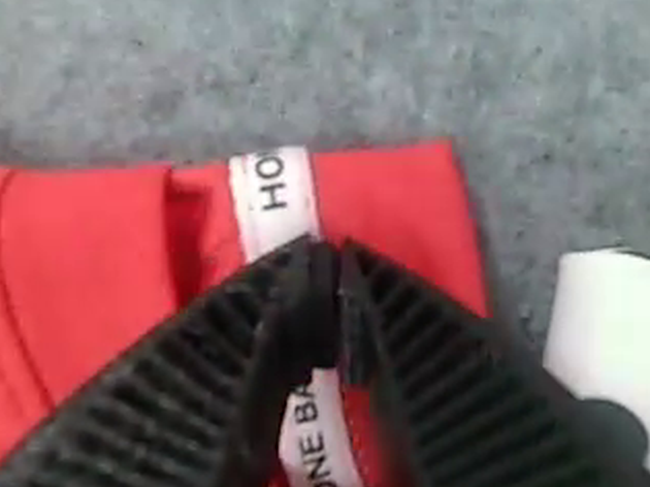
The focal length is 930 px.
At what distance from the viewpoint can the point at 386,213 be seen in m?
0.126

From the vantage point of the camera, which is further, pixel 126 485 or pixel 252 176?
pixel 252 176

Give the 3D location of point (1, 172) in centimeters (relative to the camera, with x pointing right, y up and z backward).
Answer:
(-4.1, 0.9, -12.3)

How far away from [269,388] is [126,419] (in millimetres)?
18

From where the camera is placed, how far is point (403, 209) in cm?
12.6

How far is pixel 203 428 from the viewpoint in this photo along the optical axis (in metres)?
0.099

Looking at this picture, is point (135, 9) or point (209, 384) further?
point (135, 9)

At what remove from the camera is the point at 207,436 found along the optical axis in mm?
98

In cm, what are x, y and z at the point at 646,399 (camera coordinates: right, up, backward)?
(3.9, -1.9, -11.5)

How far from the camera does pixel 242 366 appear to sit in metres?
0.109

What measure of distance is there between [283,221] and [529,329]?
0.127ft

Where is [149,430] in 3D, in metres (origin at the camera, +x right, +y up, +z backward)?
(-0.017, -0.018, -0.098)

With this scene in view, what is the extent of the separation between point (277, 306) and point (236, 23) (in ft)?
0.129

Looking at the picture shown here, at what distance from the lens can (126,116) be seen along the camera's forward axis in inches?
5.09

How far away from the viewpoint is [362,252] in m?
0.122

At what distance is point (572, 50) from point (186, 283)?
6.1 centimetres

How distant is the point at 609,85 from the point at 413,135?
0.093 ft

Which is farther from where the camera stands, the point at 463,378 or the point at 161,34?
the point at 161,34

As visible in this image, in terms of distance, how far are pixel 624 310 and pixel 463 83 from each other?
0.122 feet

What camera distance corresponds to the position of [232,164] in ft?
0.413

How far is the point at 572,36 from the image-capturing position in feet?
0.413
